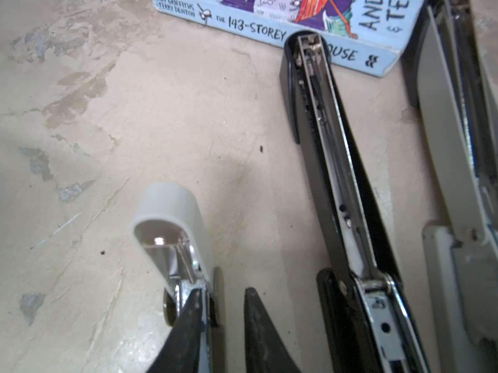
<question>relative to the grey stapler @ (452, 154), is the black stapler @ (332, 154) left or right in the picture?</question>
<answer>left</answer>
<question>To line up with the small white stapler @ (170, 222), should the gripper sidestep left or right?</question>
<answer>left</answer>
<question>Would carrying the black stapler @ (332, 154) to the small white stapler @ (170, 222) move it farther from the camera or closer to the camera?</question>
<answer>closer</answer>
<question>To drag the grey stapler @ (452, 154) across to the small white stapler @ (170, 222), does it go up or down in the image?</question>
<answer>down</answer>
